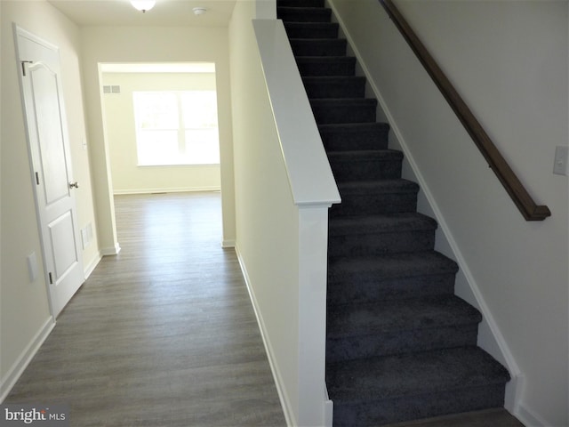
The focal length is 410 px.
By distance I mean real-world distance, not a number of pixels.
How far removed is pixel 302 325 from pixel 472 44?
1645 millimetres

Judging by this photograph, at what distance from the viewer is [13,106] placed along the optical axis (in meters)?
2.50

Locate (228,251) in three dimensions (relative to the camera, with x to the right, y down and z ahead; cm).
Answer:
(-63, 43, 460)

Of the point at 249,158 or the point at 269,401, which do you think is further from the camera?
the point at 249,158

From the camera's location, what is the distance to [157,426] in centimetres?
196

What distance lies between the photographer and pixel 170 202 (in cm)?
741

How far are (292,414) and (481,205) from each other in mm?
1373

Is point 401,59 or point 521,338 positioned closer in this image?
point 521,338

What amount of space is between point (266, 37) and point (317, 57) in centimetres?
114

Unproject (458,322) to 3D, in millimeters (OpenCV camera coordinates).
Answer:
(890, 558, 2088)

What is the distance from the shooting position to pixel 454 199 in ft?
7.54

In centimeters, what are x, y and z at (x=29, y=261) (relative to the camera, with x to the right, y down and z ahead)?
(-163, 31, 261)

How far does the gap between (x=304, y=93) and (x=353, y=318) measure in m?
1.16

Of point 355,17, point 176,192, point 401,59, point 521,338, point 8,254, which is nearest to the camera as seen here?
point 521,338

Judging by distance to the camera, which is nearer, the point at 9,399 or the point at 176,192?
the point at 9,399

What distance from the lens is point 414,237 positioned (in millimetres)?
2482

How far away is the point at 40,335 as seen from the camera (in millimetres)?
2699

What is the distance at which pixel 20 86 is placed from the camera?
8.51ft

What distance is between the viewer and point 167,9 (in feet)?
11.6

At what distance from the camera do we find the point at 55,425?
1990mm

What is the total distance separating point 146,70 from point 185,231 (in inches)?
154

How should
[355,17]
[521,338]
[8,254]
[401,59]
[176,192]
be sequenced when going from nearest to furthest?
[521,338], [8,254], [401,59], [355,17], [176,192]

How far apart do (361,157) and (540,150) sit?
120 centimetres
